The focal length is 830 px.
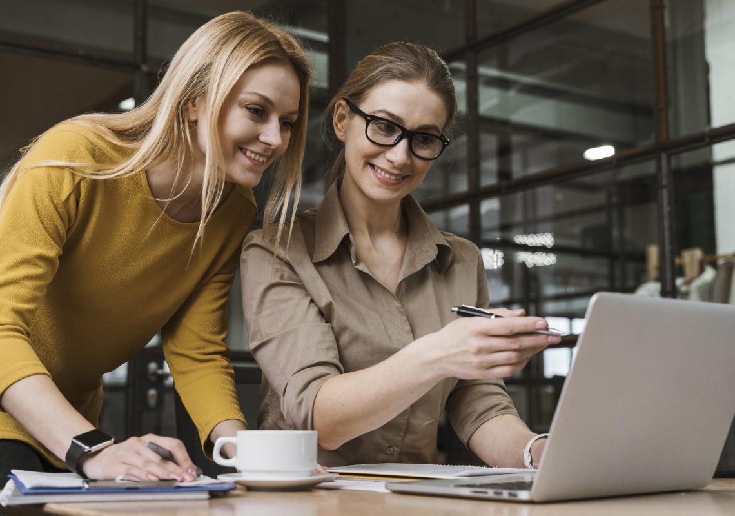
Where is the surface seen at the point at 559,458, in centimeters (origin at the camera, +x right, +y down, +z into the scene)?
(19, 20, 83)

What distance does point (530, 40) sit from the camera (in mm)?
4473

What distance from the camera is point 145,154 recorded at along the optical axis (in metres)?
1.46

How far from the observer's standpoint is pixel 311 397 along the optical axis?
1.25 metres

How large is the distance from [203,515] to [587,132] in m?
4.61

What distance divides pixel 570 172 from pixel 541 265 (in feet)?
4.35

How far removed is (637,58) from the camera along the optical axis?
440cm

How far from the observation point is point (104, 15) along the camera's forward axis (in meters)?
4.05

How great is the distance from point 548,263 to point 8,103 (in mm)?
3346

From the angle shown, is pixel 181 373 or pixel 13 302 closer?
pixel 13 302

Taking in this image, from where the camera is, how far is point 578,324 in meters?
4.95

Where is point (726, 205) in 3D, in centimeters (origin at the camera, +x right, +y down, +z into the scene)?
(156, -23, 362)

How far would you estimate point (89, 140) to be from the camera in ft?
4.70

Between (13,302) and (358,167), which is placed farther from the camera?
(358,167)

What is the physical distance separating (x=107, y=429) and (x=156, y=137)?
9.43 ft

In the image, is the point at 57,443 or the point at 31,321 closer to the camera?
the point at 57,443

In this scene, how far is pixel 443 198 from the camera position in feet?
15.8

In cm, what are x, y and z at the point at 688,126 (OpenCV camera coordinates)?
(141, -58, 365)

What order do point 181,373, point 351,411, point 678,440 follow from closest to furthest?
point 678,440 < point 351,411 < point 181,373

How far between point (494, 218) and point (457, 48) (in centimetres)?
98

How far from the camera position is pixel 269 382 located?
1463mm

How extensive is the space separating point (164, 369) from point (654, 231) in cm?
299

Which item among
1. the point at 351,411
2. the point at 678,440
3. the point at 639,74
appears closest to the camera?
the point at 678,440
